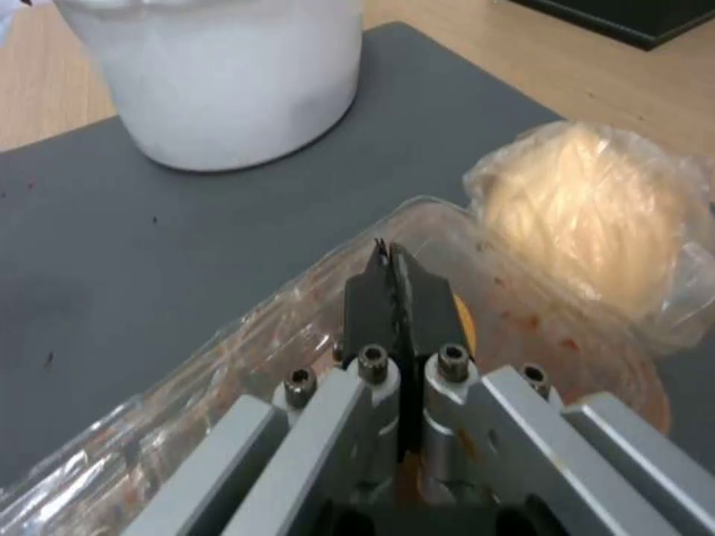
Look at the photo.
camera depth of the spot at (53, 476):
136 millimeters
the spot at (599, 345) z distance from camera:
138 millimeters
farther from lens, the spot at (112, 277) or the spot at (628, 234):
the spot at (112, 277)
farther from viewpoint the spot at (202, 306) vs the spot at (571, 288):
the spot at (202, 306)
